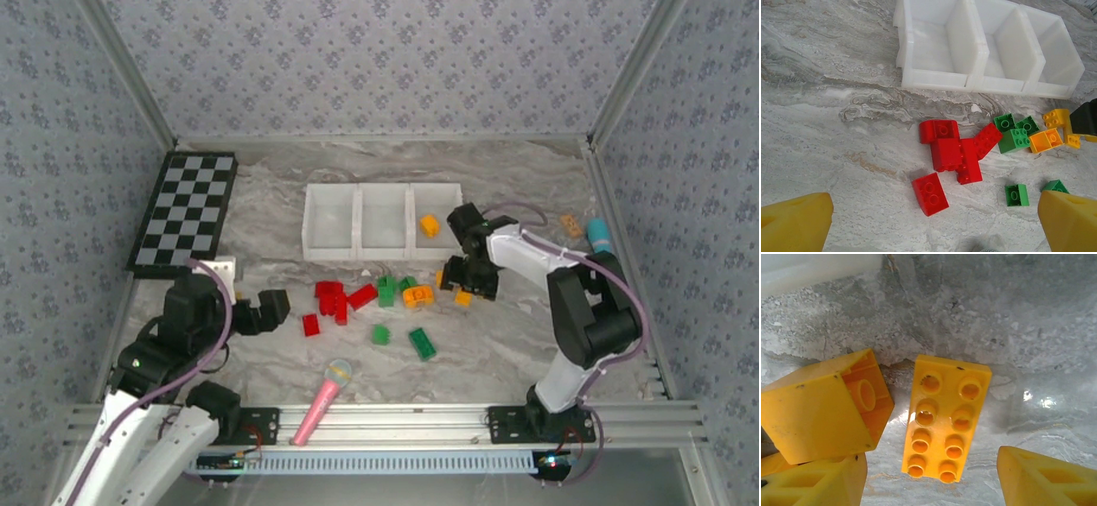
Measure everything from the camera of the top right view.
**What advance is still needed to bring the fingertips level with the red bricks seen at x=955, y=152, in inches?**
6.9 inches

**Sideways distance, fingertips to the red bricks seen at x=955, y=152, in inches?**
Right by 1.2 inches

